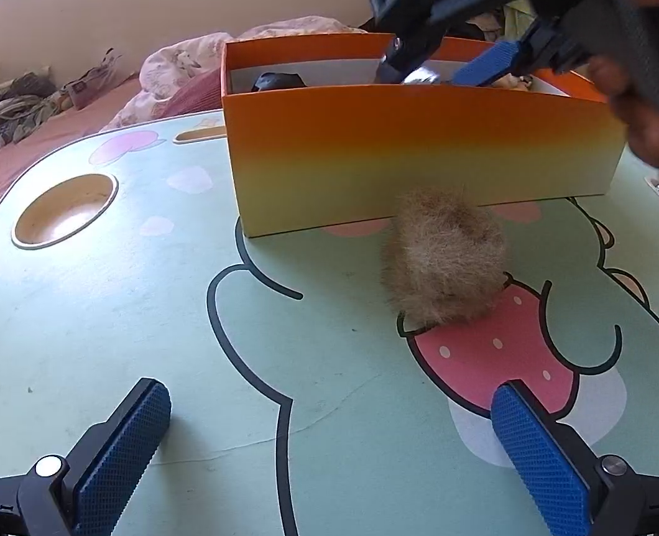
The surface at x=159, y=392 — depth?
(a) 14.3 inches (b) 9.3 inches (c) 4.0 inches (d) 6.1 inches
c
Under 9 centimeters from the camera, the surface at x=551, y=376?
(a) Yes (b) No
b
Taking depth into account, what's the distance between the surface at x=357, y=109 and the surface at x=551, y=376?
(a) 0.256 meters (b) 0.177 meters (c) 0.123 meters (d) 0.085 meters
c
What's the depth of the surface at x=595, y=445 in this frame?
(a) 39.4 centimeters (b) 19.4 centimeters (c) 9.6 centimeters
c
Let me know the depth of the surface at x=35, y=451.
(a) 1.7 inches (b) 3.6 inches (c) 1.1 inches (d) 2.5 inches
b
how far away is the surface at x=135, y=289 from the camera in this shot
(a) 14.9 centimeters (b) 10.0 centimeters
a
